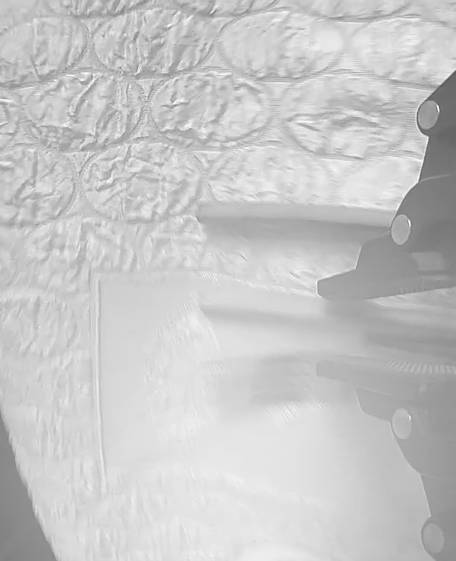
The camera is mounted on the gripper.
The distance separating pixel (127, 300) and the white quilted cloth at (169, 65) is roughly 92 millimeters.
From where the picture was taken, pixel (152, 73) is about 122 millimeters away.
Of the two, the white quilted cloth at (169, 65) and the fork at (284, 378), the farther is the fork.
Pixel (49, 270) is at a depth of 134 millimeters.
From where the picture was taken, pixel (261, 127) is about 126 millimeters away.
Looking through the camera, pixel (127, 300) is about 143 millimeters away.
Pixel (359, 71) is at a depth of 111 millimeters.
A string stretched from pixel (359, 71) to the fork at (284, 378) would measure 119 millimeters.
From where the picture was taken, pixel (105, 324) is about 144 millimeters away.
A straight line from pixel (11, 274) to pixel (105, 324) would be 45 millimeters long.
